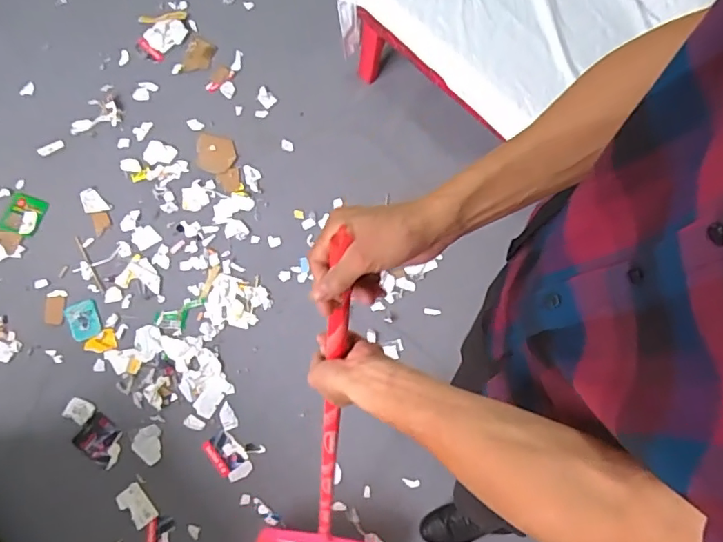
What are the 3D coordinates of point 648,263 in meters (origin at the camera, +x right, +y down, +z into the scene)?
(0.180, -0.004, 0.340)

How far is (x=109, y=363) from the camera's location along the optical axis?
4.398 ft

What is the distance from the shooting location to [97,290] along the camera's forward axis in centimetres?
141.7

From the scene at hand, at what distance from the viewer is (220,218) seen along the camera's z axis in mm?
1514

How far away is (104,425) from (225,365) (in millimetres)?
340

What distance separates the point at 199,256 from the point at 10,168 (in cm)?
61.4

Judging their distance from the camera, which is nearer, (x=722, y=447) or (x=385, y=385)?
(x=722, y=447)

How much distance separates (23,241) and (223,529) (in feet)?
3.164

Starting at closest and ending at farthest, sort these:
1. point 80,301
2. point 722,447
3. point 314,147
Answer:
point 722,447 → point 80,301 → point 314,147

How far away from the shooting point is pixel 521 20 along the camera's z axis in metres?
1.352

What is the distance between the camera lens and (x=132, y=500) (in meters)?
1.238

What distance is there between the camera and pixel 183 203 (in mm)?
1522

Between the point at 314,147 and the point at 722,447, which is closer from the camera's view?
the point at 722,447

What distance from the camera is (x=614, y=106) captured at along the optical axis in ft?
1.379

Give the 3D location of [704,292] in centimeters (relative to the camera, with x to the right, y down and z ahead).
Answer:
(17.8, 1.2, 28.0)

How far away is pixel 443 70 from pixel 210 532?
1308 mm

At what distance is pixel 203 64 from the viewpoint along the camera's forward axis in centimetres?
169.9

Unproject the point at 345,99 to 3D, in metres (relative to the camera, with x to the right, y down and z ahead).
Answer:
(-0.056, -0.532, 1.683)

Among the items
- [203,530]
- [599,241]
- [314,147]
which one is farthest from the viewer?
[314,147]

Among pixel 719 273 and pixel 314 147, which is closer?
pixel 719 273

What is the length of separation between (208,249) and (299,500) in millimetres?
728

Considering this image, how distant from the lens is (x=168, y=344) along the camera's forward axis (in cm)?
136.6

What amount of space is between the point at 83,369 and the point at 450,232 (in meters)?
1.234
